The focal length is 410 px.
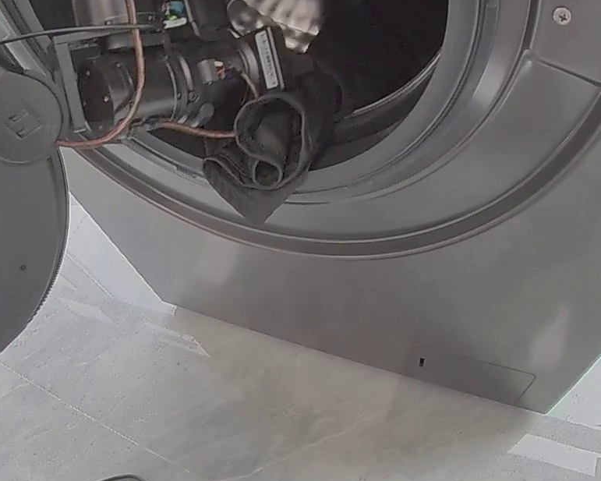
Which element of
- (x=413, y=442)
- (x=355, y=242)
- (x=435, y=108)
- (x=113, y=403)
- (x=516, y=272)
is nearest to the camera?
(x=435, y=108)

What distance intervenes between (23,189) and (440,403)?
533mm

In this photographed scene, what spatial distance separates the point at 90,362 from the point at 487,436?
0.63 meters

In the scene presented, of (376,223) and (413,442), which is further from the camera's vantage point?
(413,442)

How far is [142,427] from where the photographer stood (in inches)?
20.90

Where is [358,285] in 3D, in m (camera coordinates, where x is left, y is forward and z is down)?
(-0.056, 0.395, 0.042)

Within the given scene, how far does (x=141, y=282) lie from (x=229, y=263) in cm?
33.8

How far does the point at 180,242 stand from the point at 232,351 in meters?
0.21

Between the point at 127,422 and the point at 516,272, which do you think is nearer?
the point at 516,272

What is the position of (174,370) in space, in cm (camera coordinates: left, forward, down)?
(19.1, 58.8, 20.3)

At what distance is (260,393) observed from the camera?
0.54 metres

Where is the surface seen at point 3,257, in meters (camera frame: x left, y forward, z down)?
(0.296, 0.336, 0.008)

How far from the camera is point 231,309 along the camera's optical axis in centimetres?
56.9

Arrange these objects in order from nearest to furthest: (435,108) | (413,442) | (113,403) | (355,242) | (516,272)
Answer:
(435,108), (516,272), (355,242), (413,442), (113,403)

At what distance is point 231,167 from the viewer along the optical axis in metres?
0.33

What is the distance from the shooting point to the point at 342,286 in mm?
408

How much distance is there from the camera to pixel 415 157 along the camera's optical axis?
268mm

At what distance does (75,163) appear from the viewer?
0.41 metres

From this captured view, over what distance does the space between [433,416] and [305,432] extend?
16.3 centimetres

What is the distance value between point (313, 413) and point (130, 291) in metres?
0.41

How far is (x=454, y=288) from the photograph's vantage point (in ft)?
1.11

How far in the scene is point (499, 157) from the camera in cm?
24.1

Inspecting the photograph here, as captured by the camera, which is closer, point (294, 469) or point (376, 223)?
point (376, 223)
